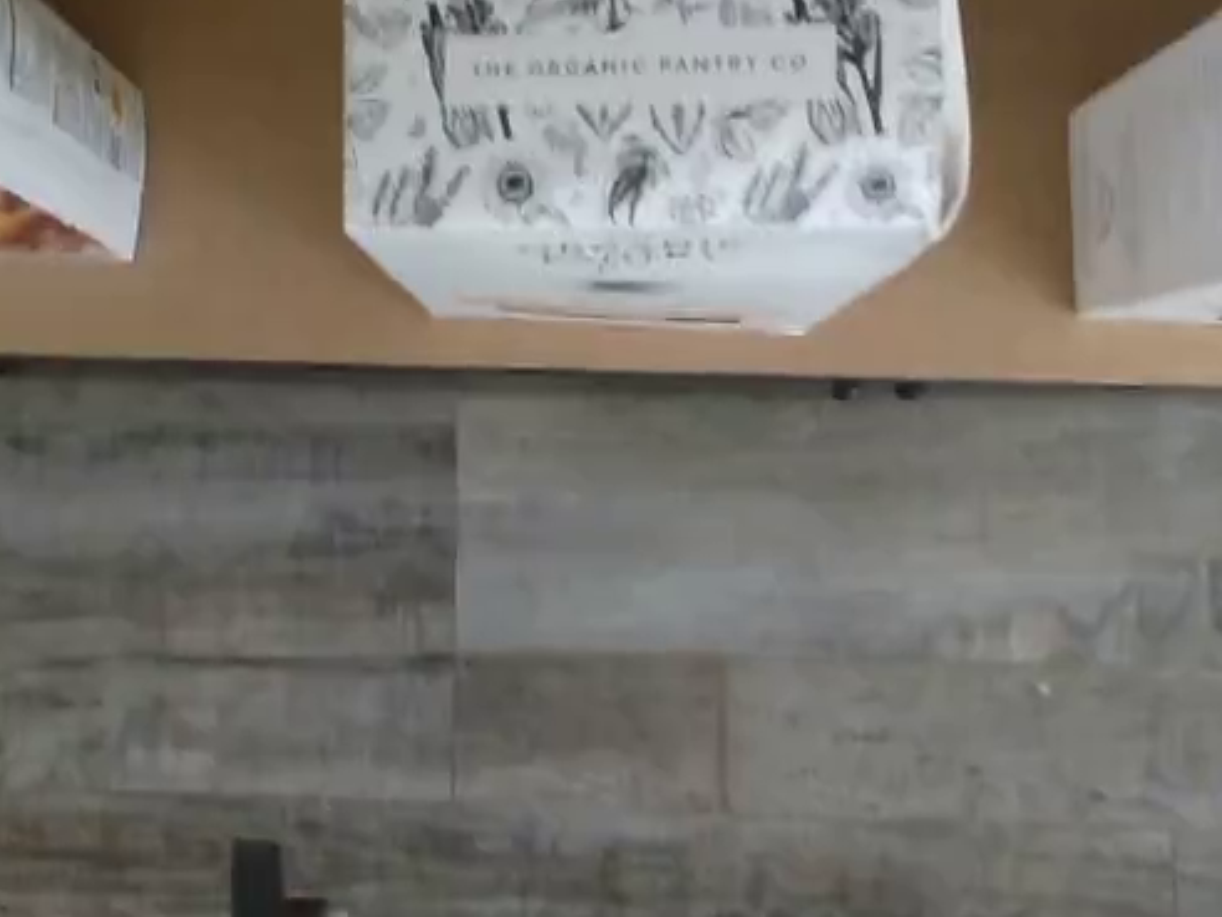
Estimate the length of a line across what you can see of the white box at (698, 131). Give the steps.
Real size ≈ 12.1 cm
Opposite edges: (349, 127), (967, 135)
Apparent size = √((967 − 349)² + (135 − 127)²) = 618 px
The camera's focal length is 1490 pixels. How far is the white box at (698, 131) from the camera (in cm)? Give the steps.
Depth = focal length × real size / apparent size = 1490 × 12.1 / 618 = 29.2 cm
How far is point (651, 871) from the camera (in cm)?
53.0
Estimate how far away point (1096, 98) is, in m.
0.44
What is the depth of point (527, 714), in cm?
53.9
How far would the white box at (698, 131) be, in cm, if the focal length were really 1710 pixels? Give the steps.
Depth = focal length × real size / apparent size = 1710 × 12.1 / 618 = 33.5 cm
